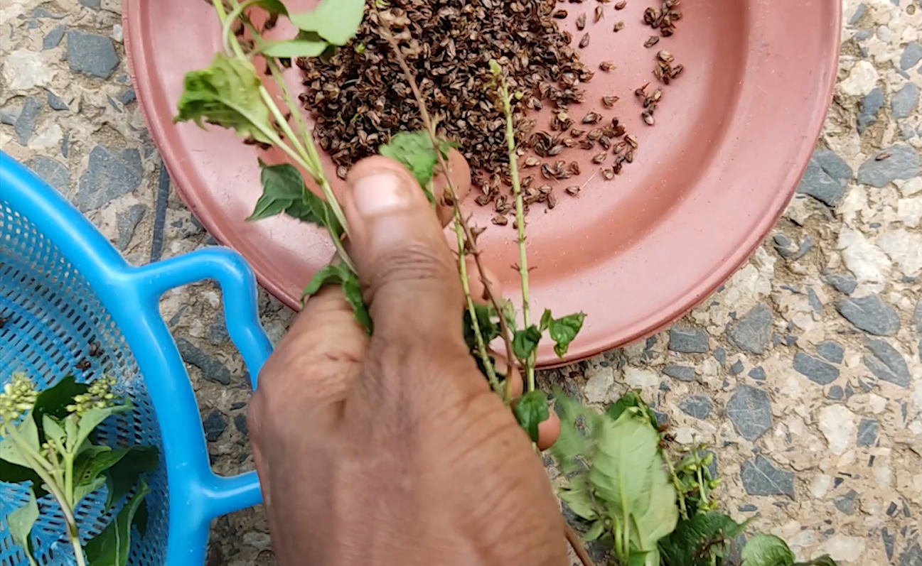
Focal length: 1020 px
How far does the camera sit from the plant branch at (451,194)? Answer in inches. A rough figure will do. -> approx. 12in
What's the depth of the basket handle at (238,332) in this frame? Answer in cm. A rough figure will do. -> approx. 36cm
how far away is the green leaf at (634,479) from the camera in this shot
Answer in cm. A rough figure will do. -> approx. 34cm
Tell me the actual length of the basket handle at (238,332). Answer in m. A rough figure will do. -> approx. 0.09m
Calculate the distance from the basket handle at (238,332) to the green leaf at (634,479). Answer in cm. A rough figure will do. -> approx. 15cm
